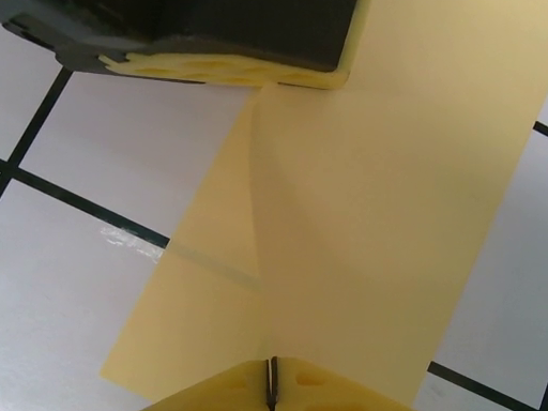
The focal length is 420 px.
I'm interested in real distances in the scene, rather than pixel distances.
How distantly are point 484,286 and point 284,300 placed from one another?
73 millimetres

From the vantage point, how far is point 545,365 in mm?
150

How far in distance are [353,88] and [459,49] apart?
46mm

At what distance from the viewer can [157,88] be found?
0.145 meters

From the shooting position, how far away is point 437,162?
0.158 metres

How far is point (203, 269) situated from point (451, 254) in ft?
0.288

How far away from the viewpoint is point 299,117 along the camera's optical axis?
152mm

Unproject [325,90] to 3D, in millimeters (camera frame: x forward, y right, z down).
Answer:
(155, 19, -41)

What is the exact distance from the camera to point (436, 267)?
15.1cm

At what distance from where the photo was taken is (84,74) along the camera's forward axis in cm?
14.3

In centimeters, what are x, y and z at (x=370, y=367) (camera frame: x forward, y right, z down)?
(13.9, 3.2, 5.4)

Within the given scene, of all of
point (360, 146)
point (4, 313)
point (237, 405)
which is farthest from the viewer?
point (360, 146)

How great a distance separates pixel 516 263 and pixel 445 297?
0.031 metres

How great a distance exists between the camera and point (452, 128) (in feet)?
0.527

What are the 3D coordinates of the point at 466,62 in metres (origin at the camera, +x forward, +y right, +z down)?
(0.166, 0.073, -0.054)

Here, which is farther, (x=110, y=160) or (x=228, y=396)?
(x=110, y=160)

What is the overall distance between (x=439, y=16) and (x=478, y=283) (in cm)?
10.2

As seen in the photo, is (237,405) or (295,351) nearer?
(237,405)

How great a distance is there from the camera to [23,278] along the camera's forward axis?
5.07 inches

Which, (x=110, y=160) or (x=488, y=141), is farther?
(x=488, y=141)

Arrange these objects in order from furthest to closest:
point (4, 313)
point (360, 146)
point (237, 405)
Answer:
1. point (360, 146)
2. point (4, 313)
3. point (237, 405)

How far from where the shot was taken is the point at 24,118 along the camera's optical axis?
0.137 meters
